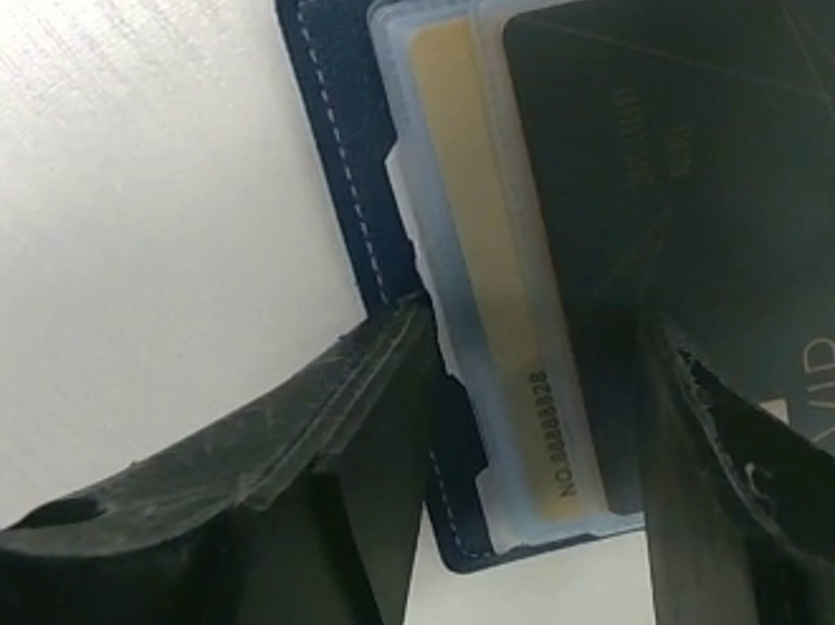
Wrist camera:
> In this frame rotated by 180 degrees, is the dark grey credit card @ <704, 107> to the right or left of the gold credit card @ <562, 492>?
left
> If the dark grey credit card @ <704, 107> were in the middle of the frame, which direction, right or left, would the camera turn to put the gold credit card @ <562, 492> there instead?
left
